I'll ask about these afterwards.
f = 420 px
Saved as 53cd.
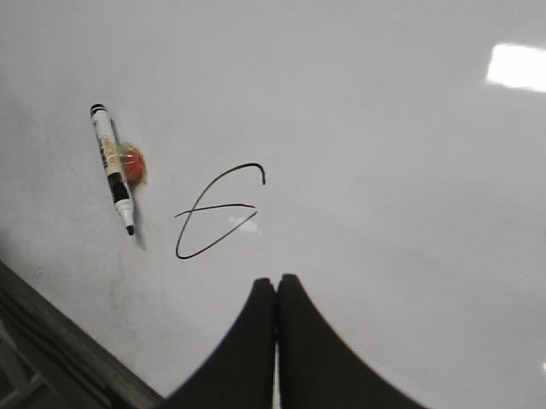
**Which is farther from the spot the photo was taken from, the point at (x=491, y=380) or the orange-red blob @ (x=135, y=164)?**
orange-red blob @ (x=135, y=164)

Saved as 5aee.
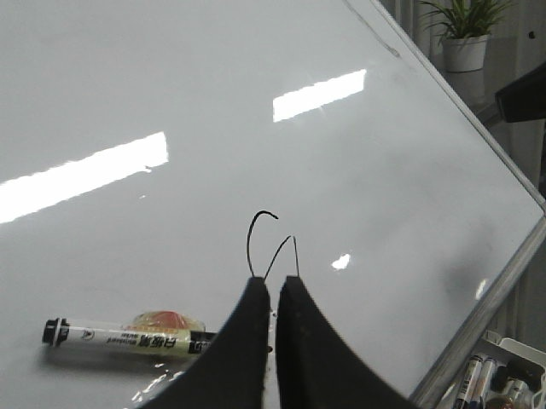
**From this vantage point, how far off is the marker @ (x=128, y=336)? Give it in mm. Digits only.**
246

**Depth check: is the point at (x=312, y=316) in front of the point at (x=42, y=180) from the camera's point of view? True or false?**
True

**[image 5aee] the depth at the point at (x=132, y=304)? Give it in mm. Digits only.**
279

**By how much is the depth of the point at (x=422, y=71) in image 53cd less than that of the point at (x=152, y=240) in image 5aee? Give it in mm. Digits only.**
43

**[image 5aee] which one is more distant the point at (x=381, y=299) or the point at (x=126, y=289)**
point at (x=381, y=299)

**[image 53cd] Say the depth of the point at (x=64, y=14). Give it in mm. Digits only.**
487

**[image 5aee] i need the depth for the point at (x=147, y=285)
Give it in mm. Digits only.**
290

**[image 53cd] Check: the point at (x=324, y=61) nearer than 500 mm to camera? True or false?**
True

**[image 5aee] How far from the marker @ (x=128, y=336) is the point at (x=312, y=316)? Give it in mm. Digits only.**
191

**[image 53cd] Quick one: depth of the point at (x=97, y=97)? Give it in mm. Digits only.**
439

